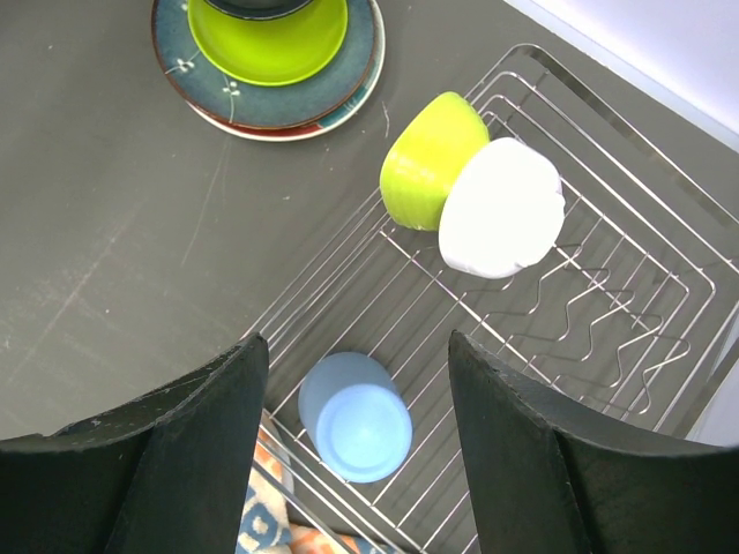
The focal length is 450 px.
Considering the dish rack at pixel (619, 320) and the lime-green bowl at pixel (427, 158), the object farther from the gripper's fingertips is the dish rack.
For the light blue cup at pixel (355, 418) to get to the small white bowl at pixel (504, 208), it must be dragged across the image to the right.
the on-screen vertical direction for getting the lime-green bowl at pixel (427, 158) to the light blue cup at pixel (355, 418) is down
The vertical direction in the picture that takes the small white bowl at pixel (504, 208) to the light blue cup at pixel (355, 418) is down.
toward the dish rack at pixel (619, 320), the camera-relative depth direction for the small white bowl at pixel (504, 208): farther
